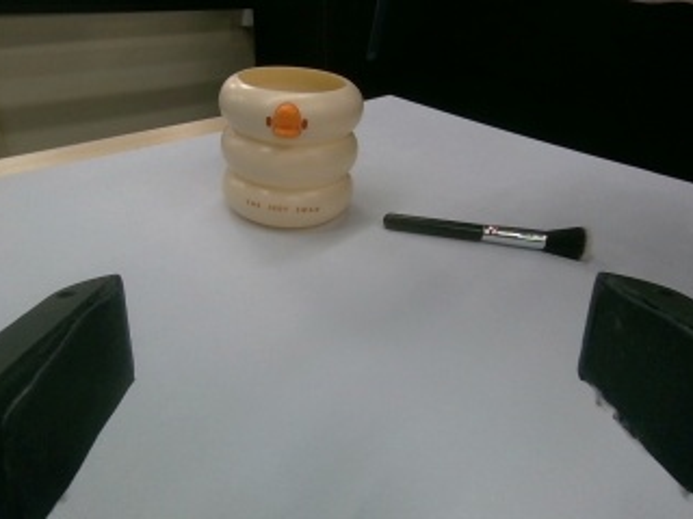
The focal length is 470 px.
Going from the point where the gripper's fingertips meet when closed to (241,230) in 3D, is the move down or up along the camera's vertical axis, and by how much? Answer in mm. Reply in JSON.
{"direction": "up", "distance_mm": 29}

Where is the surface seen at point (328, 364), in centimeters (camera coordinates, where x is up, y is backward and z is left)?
(-5.4, -24.1, 1.0)

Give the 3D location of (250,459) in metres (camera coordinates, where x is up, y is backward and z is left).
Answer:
(-0.083, -0.190, 0.040)

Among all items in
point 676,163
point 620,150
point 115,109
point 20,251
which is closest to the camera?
point 20,251

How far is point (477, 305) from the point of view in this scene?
296 millimetres

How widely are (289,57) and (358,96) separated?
1.282m

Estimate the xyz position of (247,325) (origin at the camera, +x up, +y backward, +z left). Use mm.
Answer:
(-37, -257, 55)

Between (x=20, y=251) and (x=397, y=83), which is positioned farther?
(x=397, y=83)

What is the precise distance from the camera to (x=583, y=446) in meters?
0.217

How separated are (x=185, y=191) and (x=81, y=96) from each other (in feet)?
4.388

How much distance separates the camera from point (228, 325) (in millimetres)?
255

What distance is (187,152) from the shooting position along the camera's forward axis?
0.454 metres

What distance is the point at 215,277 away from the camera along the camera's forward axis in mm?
290

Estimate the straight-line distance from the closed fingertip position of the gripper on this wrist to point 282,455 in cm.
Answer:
11.3

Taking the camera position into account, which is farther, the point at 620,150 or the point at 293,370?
the point at 620,150

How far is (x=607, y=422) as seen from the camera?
230 mm

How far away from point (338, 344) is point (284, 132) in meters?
0.139

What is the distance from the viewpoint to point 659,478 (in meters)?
0.208

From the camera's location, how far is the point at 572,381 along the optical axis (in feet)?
0.821

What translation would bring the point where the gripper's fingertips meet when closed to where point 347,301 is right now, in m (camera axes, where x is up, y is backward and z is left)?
(-0.018, -0.172, 0.000)

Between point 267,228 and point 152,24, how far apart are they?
149.5 centimetres

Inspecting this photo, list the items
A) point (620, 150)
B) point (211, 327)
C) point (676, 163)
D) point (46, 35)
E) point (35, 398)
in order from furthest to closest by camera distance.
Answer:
point (46, 35)
point (620, 150)
point (676, 163)
point (211, 327)
point (35, 398)

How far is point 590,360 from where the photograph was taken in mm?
91

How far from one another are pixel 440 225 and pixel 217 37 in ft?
5.416

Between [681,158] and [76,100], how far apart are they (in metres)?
1.567

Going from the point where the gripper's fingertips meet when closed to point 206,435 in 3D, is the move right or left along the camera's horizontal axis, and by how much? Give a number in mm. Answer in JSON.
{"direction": "left", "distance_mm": 60}

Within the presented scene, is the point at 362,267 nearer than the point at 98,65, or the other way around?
the point at 362,267
